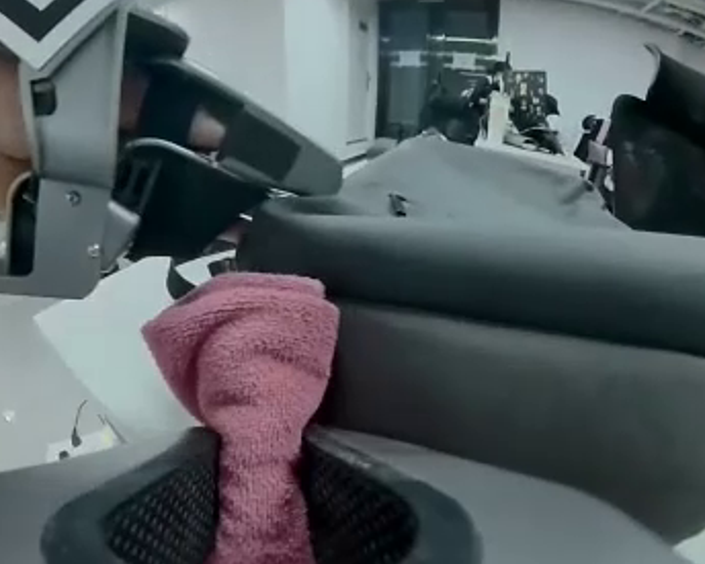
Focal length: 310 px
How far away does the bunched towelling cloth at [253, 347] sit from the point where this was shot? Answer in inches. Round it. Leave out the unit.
3
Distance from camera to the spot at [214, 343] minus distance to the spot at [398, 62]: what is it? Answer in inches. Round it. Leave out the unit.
-176
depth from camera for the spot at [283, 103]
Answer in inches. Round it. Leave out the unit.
114
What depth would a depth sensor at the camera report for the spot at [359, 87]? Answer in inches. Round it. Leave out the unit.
168
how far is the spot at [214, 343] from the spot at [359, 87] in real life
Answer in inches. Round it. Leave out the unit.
201
